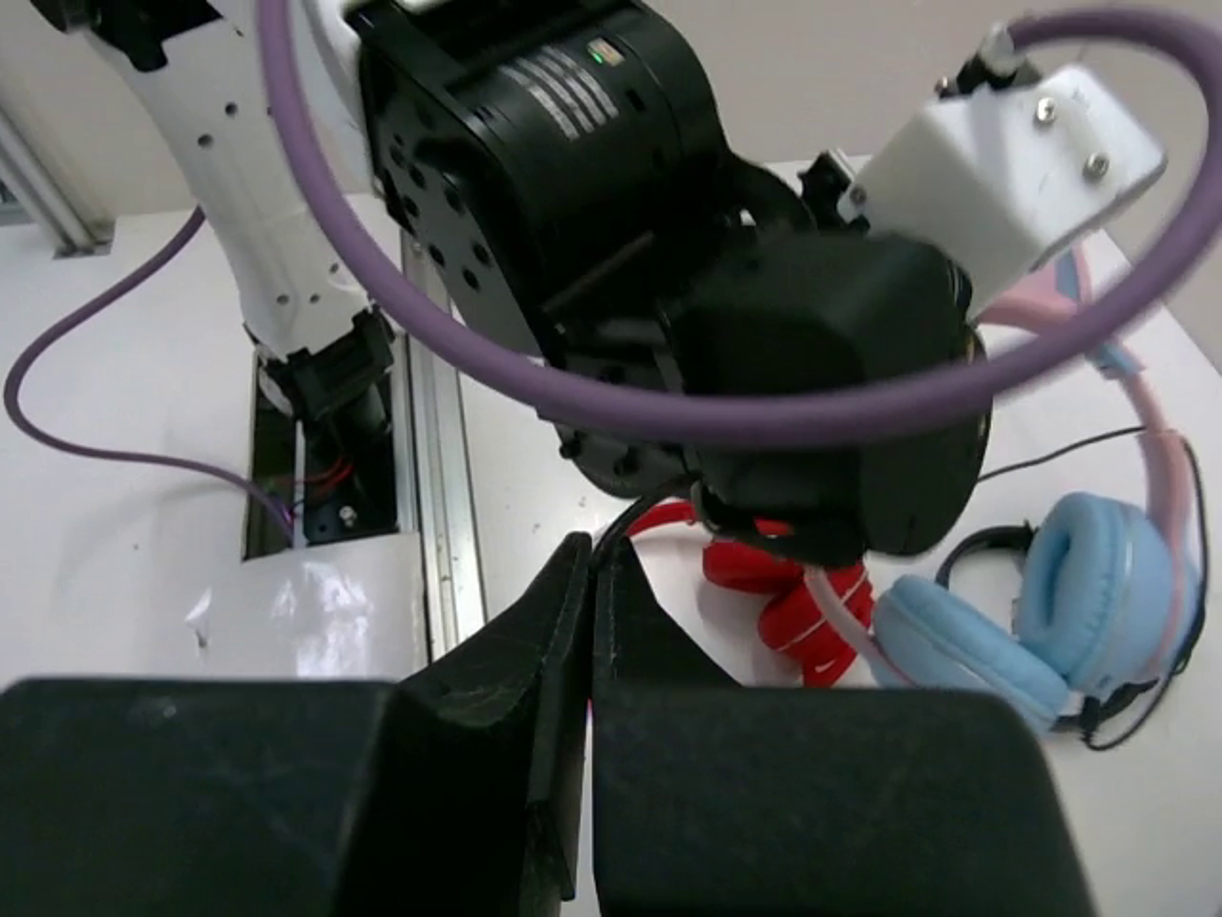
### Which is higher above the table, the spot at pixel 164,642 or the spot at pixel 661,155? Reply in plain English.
The spot at pixel 661,155 is higher.

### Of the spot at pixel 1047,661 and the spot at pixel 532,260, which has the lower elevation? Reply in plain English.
The spot at pixel 1047,661 is lower.

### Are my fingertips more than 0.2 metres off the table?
Yes

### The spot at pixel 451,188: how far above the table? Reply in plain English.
Its height is 0.406 metres.

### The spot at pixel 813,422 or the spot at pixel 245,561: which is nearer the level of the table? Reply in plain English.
It's the spot at pixel 245,561.

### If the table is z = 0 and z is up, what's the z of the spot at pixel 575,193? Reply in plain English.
It's 0.406 metres up.

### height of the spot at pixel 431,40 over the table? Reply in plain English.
Its height is 0.423 metres.

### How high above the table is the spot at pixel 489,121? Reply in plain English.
Its height is 0.419 metres.

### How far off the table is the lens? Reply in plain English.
The camera is at 0.517 metres.

